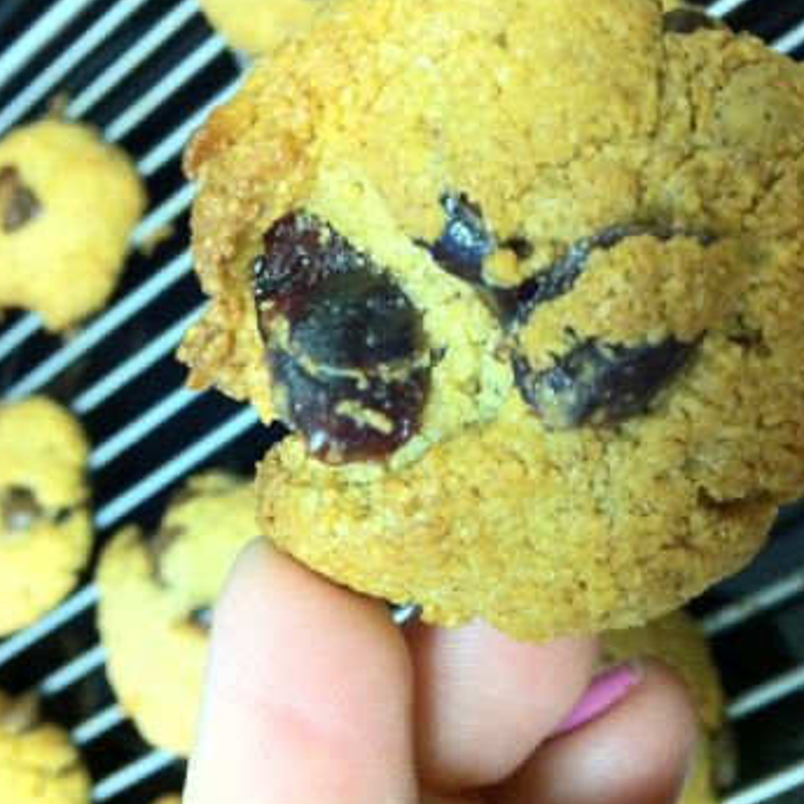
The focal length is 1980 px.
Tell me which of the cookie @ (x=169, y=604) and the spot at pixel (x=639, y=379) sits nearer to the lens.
The spot at pixel (x=639, y=379)

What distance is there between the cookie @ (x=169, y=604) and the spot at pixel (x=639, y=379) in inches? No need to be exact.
6 inches

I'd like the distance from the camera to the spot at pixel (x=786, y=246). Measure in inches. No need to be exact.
9 inches

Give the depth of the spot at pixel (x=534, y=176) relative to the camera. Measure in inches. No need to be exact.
9 inches

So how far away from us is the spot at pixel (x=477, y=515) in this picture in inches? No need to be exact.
9 inches

